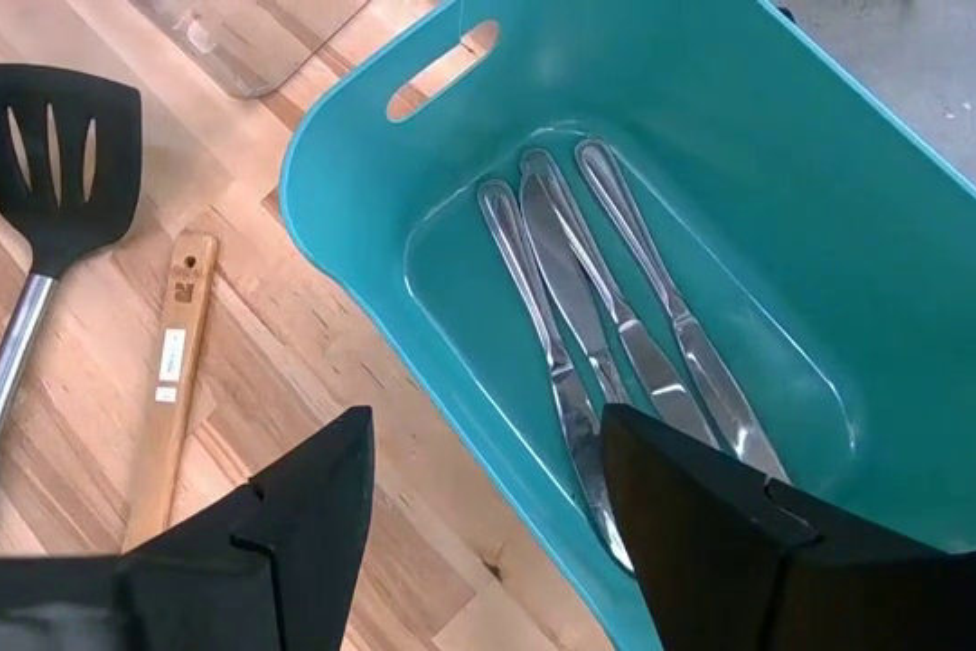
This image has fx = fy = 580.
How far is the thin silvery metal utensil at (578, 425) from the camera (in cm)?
30.3
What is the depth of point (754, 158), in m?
0.258
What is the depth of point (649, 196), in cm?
31.9
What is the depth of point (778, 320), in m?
0.299
